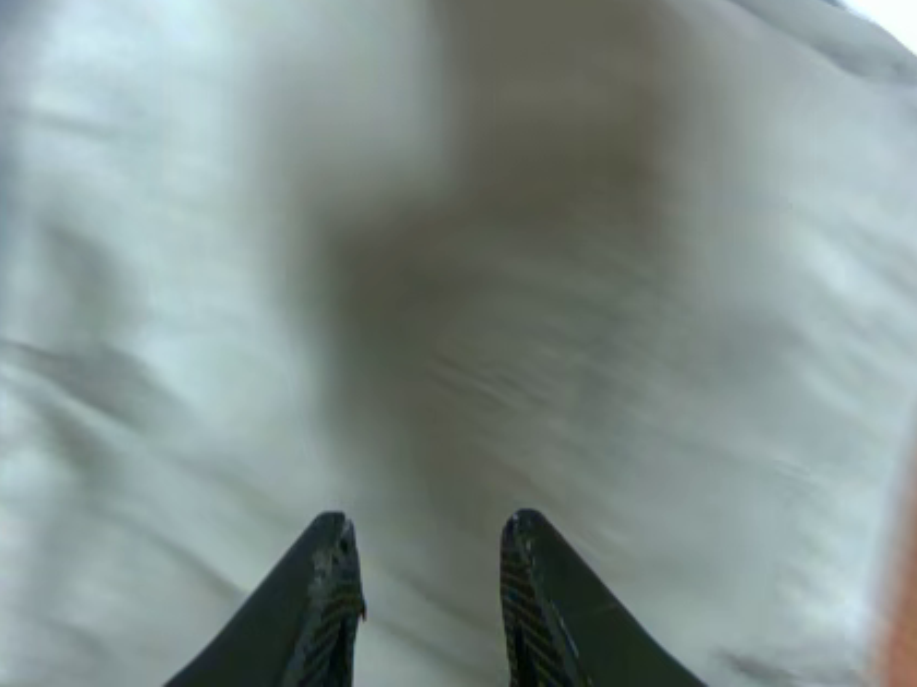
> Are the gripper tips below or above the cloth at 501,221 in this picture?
below
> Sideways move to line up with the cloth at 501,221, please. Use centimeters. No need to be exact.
right by 3cm
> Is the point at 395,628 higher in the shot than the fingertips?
no
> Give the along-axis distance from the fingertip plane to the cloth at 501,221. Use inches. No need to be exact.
approximately 7in
